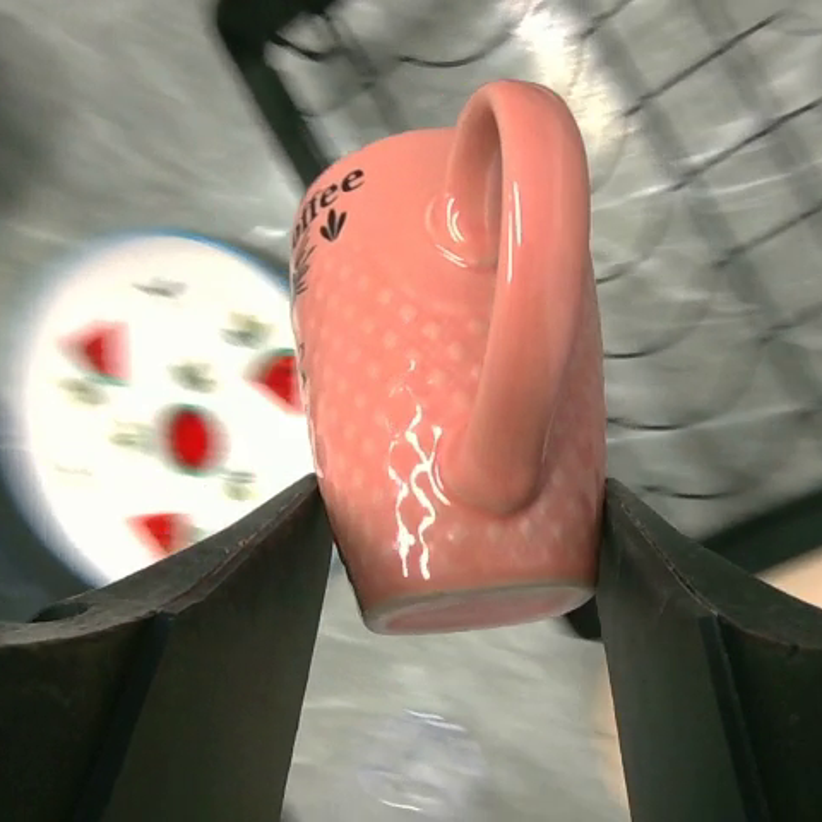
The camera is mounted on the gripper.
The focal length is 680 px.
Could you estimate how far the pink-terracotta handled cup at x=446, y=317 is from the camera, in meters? approximately 0.115 m
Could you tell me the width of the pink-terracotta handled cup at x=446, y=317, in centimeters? approximately 5.8 cm
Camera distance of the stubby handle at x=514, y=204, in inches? approximately 3.7 in
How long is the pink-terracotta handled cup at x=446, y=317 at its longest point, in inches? approximately 3.8 in
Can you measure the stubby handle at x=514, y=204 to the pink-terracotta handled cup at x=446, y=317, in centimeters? approximately 2.7 cm
